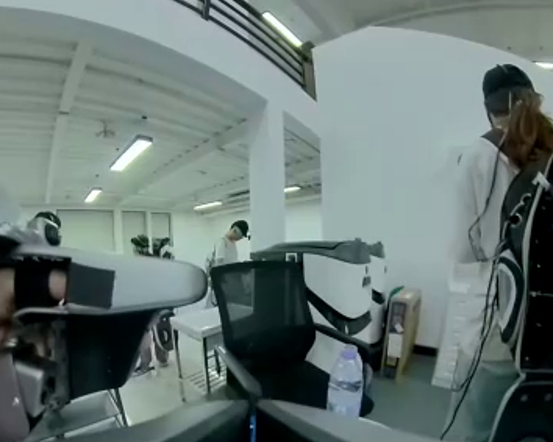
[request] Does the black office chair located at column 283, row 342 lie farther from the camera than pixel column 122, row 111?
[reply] nope
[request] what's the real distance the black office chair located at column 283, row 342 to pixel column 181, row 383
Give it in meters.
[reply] 1.253 m
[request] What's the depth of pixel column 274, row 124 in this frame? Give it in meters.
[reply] 2.097 m
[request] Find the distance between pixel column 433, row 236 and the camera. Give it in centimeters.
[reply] 196.0 cm
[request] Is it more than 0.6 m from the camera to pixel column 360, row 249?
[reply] yep
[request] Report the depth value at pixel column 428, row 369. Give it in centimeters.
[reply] 155.7 cm
